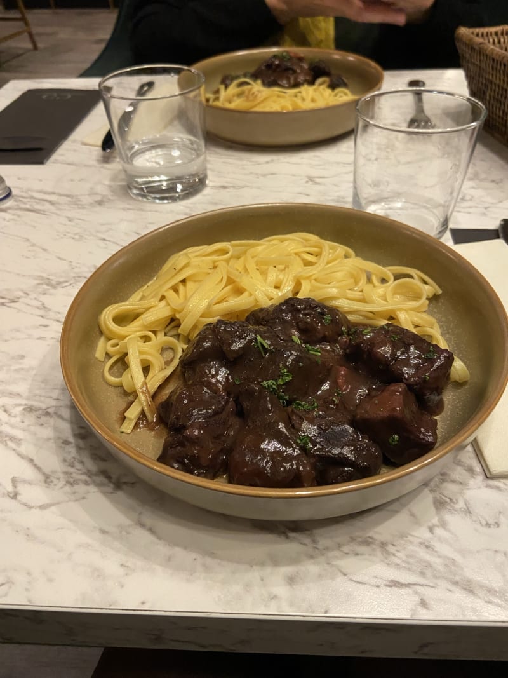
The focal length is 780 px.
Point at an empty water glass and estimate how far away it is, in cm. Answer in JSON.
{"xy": [414, 155], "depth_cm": 51.8}
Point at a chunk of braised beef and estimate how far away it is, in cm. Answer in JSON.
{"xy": [404, 361], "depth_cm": 37.7}
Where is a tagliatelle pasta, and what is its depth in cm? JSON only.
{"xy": [244, 292], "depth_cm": 43.7}
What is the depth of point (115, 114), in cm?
54.1
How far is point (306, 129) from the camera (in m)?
0.577
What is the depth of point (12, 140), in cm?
62.2
